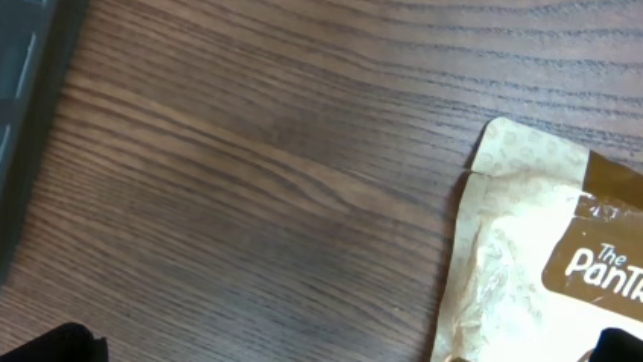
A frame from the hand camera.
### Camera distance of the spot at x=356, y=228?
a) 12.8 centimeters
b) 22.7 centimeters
b

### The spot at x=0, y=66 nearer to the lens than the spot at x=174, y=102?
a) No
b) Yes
b

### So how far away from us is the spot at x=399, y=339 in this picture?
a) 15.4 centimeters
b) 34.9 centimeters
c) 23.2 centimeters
c

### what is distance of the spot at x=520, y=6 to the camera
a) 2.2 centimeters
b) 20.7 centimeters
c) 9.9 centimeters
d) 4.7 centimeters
b

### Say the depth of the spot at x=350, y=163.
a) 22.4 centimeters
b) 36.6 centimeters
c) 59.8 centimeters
a

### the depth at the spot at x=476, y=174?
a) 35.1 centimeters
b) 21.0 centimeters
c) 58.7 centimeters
b

